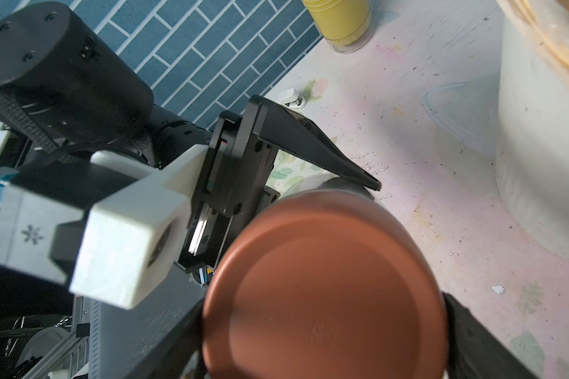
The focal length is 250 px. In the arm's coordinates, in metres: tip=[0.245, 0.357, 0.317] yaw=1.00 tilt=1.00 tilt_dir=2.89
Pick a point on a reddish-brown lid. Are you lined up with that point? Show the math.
Reddish-brown lid: at (323, 301)
Going straight down, the gripper lands at: (320, 306)
Error right in the image ~ 0.011 m
Error up in the image ~ 0.002 m
Image right, in the arm's axes = (cos(yaw), sin(yaw)) = (cos(1.00), sin(1.00)) = (0.540, 0.841)
Image up, in the arm's axes = (-sin(yaw), cos(yaw)) = (-0.841, 0.540)
Move = error right * image right + error up * image up = 0.011 * (0.540, 0.841) + 0.002 * (-0.841, 0.540) = (0.004, 0.010) m
New position = tip + move = (0.245, 0.357) + (0.004, 0.010) = (0.249, 0.367) m
Distance to move = sqrt(0.004**2 + 0.010**2) = 0.011 m
Lined up (within 0.02 m)? 0.011 < 0.02, so yes
